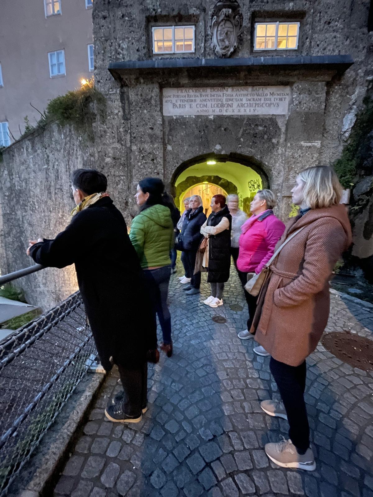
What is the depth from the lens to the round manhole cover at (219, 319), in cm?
363.1
